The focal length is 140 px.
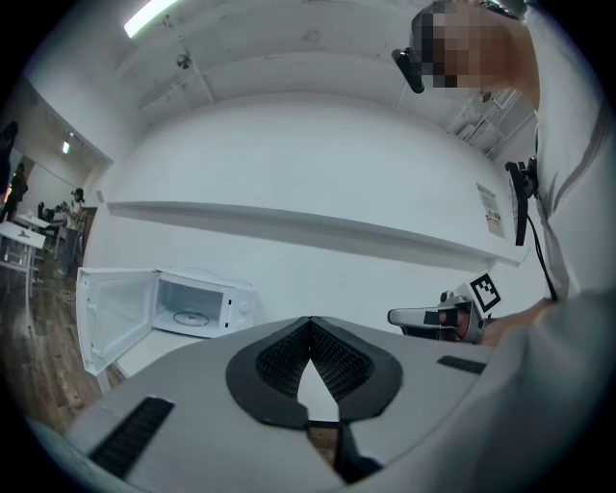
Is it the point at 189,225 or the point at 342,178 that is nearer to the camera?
the point at 342,178

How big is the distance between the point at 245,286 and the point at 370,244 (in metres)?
0.813

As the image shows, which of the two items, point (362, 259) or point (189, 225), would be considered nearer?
point (362, 259)

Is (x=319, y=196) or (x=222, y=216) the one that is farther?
(x=222, y=216)

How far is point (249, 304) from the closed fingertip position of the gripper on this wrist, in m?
0.558

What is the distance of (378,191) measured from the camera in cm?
85.4

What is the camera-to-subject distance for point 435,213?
818mm

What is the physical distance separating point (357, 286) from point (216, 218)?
3.767ft

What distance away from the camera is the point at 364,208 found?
825mm

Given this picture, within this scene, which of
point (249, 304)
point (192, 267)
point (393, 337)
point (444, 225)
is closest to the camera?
point (393, 337)

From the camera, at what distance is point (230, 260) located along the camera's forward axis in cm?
93.5

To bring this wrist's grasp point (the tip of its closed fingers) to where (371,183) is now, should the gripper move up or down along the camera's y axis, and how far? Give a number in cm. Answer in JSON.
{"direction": "up", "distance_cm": 46.8}

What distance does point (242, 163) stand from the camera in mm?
935

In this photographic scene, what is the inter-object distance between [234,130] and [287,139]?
58.2cm

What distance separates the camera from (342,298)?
2.816 feet

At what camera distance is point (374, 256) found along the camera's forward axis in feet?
2.995

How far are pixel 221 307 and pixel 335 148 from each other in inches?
47.52

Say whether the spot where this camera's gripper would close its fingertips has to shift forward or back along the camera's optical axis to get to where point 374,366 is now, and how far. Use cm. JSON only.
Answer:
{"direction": "back", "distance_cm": 6.6}

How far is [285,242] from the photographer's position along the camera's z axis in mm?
953

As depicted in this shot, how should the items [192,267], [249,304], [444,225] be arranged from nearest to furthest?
[249,304] < [444,225] < [192,267]

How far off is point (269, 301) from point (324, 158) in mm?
1034

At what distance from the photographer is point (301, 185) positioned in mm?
869

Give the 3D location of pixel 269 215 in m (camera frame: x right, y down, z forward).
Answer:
(-0.268, -0.207, 0.933)

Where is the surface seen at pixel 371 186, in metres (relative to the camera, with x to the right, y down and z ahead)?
(0.401, -0.391, 0.863)

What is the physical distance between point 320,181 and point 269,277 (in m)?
0.700

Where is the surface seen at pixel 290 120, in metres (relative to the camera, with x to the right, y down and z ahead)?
(-0.171, -1.122, 1.052)

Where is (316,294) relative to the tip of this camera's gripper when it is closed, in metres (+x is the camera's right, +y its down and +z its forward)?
(0.034, 0.243, 0.761)
